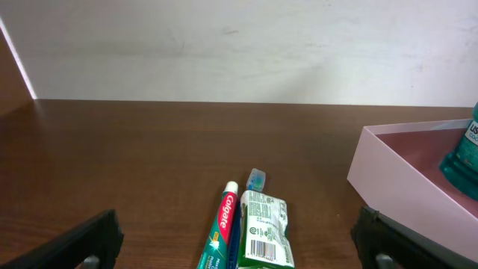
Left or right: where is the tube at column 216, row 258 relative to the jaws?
left
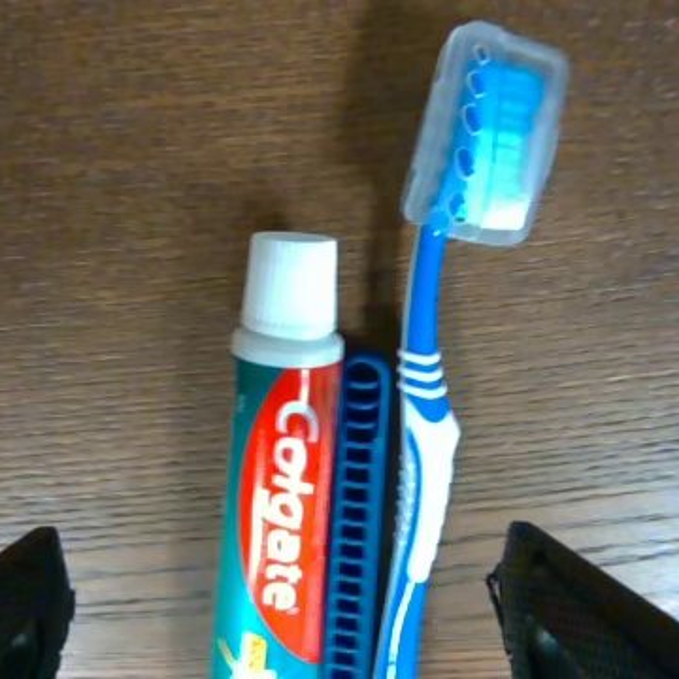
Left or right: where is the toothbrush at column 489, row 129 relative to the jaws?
right
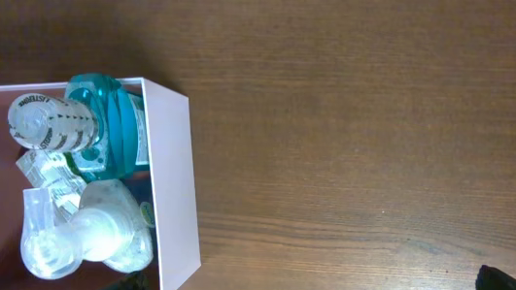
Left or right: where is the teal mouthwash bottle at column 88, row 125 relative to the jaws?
left
